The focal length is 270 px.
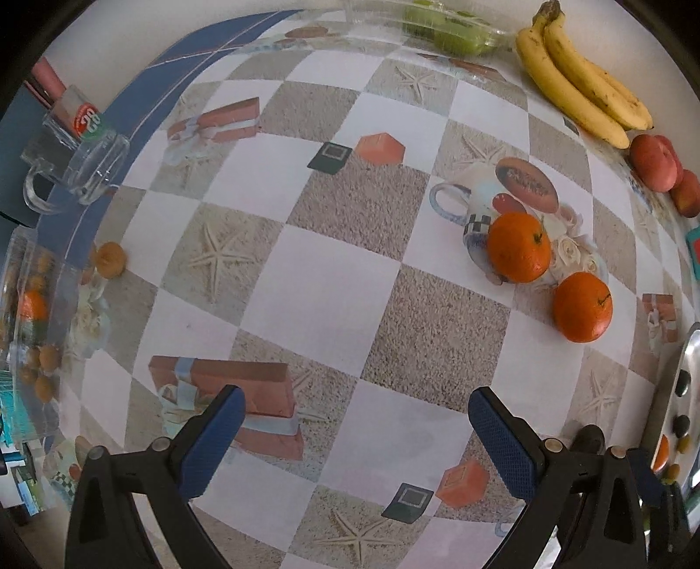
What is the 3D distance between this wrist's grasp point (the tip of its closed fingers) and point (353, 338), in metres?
0.02

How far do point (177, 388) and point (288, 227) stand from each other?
0.373ft

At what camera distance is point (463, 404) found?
0.12 m

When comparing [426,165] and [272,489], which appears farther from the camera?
[426,165]

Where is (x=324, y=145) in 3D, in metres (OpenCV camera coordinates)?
(-0.019, -0.104, 0.149)

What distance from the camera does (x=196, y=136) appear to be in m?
0.16

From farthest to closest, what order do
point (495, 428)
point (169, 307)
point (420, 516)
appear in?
point (169, 307), point (420, 516), point (495, 428)

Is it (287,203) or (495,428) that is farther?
(287,203)

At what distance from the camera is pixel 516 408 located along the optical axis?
122 millimetres

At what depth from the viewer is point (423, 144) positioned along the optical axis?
14.9 cm

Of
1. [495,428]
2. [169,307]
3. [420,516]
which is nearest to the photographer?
[495,428]

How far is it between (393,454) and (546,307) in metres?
0.12

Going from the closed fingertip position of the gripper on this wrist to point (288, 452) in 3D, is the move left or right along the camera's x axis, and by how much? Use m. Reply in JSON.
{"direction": "left", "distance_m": 0.034}

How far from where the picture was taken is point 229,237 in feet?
0.46

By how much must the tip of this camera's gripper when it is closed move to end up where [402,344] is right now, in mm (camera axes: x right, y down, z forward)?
(24, -17, -1)

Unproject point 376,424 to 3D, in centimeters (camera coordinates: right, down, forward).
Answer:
(1.1, 5.7, 12.3)

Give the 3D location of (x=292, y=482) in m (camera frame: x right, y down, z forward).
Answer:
(-0.033, 0.092, 0.118)

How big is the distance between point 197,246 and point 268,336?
74 millimetres

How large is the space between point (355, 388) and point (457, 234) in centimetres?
9.9

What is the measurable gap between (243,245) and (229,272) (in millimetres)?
17

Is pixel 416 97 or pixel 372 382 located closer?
pixel 372 382

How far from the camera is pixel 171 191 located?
5.86 inches

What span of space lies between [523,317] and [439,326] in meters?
0.05

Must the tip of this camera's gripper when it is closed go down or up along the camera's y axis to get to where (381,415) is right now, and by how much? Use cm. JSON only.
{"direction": "down", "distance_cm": 1.8}

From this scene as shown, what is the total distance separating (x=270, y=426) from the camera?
0.12 meters

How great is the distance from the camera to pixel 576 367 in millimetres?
125

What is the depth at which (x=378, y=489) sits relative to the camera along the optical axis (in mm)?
117
